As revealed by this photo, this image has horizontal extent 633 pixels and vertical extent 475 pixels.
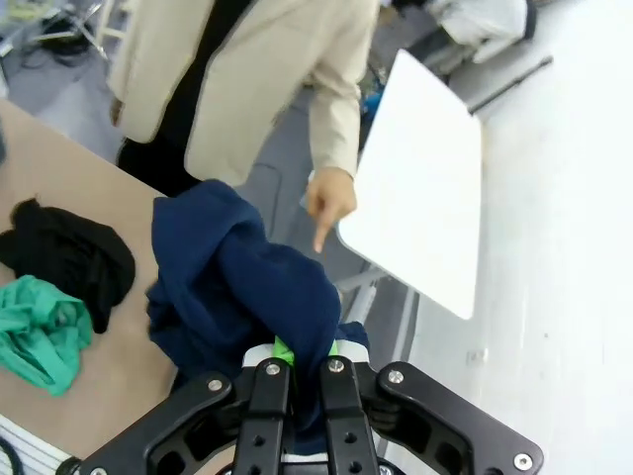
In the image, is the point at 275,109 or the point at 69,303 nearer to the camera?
the point at 69,303

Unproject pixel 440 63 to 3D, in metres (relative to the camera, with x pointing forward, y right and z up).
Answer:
(2.910, 1.142, 1.670)

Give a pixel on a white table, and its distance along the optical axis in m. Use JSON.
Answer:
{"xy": [415, 189], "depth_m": 1.210}

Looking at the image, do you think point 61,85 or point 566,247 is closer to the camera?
point 566,247

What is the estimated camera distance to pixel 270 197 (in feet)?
6.438

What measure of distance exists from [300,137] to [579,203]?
1.660 m

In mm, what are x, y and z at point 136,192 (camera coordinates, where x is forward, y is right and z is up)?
(731, -401, 117)

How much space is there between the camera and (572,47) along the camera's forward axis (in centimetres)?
183.2

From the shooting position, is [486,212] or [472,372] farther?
[486,212]

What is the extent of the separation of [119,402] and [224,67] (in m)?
0.688

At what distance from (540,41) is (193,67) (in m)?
2.917

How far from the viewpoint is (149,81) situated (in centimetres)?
69.3

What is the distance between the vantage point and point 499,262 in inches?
68.67

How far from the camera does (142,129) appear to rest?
802 millimetres

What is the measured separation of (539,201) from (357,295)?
115.3 cm

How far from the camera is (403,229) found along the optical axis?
1.110 m

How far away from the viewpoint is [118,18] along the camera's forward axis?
179.0 centimetres

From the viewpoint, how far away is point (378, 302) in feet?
6.897
